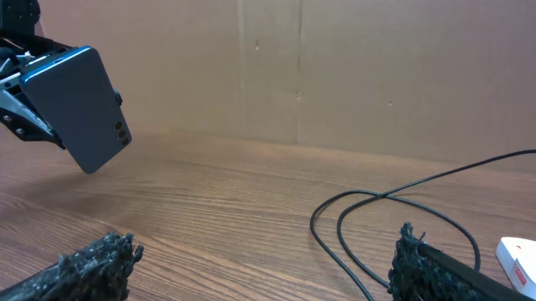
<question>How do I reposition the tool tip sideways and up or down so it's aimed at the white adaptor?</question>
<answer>0.283 m right, then 0.159 m down</answer>
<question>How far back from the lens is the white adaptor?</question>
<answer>0.306 m</answer>
